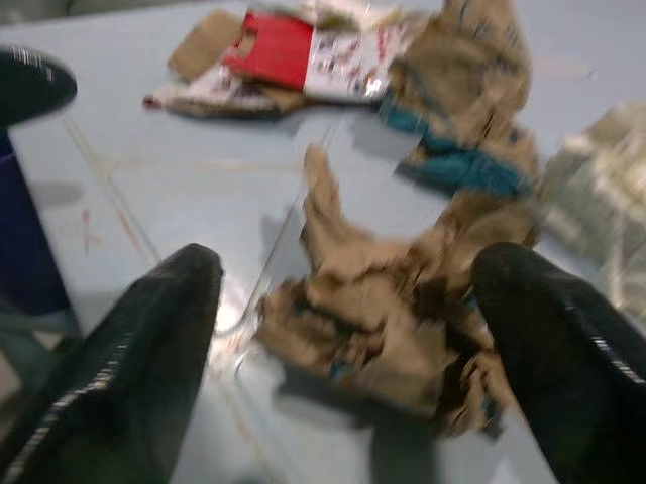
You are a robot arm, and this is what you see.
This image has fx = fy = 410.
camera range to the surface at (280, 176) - 21.9 centimetres.
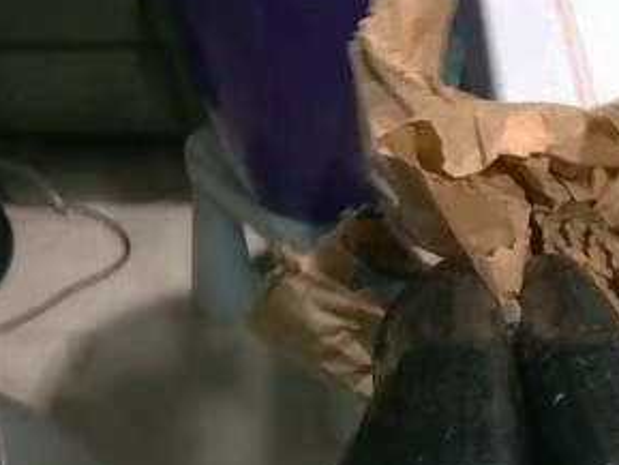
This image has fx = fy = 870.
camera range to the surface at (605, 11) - 34.6 centimetres.
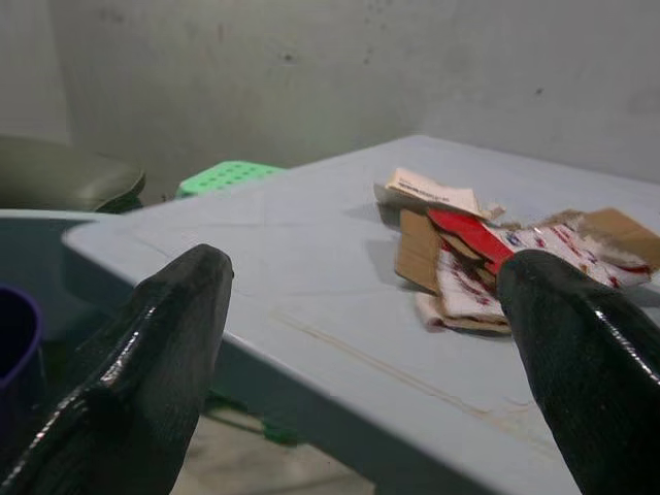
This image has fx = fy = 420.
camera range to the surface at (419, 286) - 30.2 centimetres.
